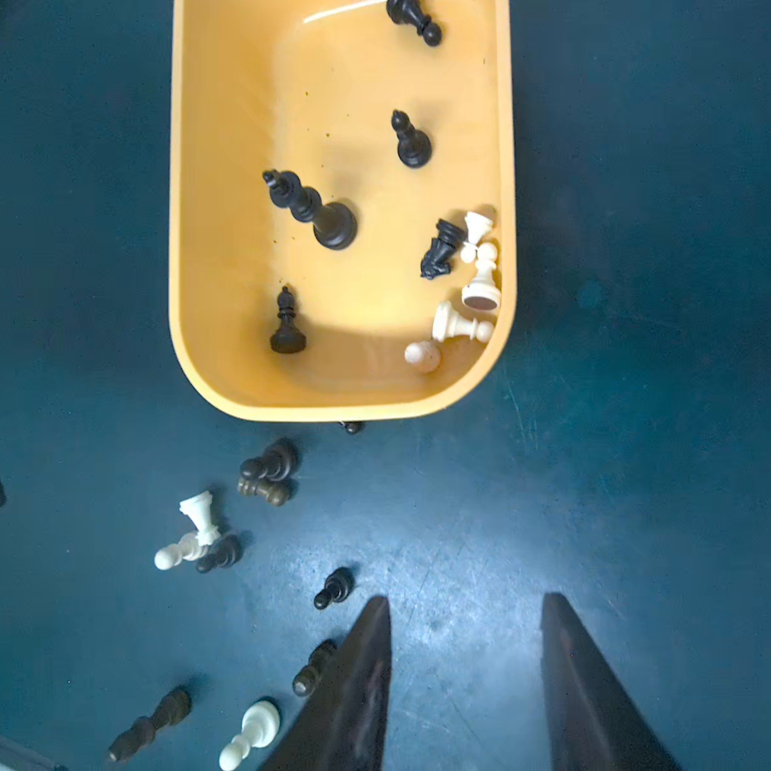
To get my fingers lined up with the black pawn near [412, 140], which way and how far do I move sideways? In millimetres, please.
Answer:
left: 23 millimetres
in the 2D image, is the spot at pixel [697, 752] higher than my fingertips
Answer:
no
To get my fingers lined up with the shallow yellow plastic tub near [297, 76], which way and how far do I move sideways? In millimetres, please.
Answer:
left: 100 millimetres
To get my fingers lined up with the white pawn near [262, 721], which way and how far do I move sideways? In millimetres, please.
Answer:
left: 111 millimetres
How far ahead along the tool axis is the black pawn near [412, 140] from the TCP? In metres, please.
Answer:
around 0.208 metres
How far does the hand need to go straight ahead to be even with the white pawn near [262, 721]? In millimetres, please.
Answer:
around 79 millimetres
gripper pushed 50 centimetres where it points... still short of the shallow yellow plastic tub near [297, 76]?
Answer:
no
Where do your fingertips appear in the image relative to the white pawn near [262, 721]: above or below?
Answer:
above
